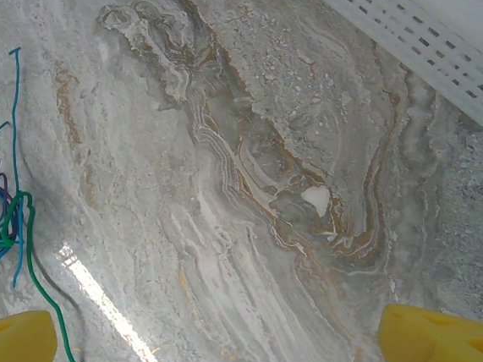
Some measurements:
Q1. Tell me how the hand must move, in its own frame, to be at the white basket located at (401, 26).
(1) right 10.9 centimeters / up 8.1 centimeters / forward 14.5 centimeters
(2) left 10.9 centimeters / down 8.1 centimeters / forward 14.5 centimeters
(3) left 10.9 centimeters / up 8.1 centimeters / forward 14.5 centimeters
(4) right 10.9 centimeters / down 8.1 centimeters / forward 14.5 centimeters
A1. (1) right 10.9 centimeters / up 8.1 centimeters / forward 14.5 centimeters

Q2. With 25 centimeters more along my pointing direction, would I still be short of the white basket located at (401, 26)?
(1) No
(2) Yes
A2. (1) No

